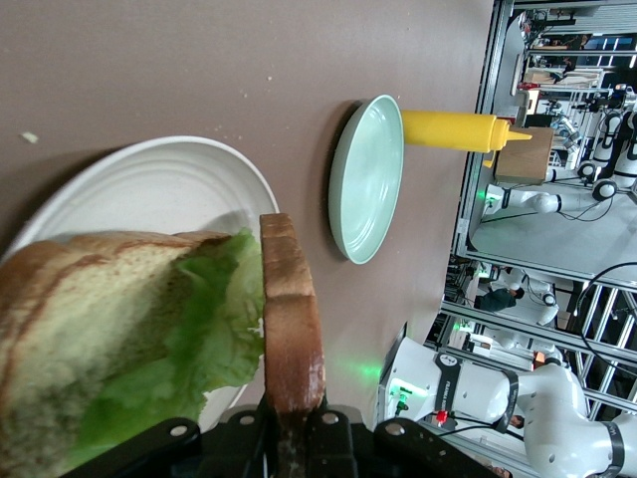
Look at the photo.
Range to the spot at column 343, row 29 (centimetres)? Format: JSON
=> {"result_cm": 37.2}
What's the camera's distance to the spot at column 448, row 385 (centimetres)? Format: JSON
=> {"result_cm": 83.1}
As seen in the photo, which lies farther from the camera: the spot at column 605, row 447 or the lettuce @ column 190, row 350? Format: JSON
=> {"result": "spot at column 605, row 447"}
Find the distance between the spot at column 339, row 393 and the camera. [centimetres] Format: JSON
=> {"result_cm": 60.1}
